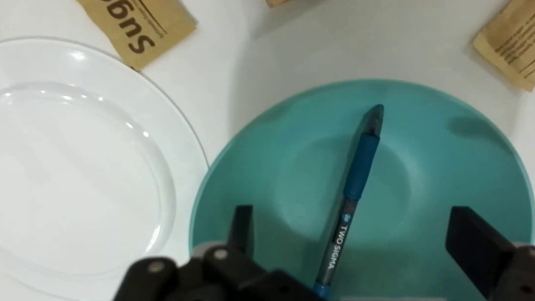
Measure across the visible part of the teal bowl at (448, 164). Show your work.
True span ≈ 15.1 cm
Opposite edges: (204, 182), (533, 198)
Apparent span = √((533 − 204)² + (198 − 182)²) = 329 px
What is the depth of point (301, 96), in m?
0.160
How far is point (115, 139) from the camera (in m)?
0.221
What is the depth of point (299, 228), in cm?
23.2
